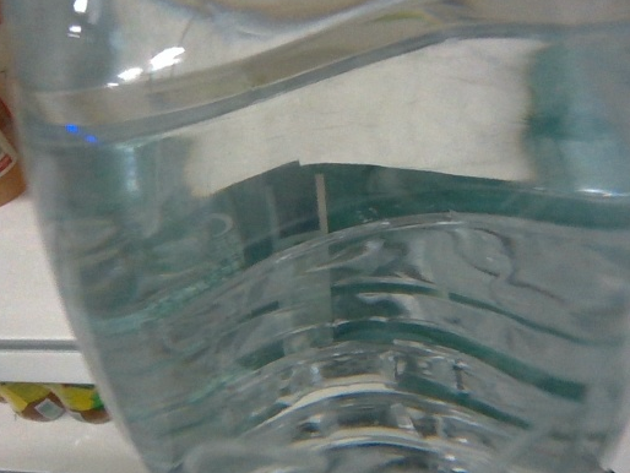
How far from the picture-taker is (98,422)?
0.580m

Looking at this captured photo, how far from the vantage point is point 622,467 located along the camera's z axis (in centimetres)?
46.8

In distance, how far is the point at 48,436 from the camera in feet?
1.931

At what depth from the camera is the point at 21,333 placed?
311 mm

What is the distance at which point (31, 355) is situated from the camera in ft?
1.009
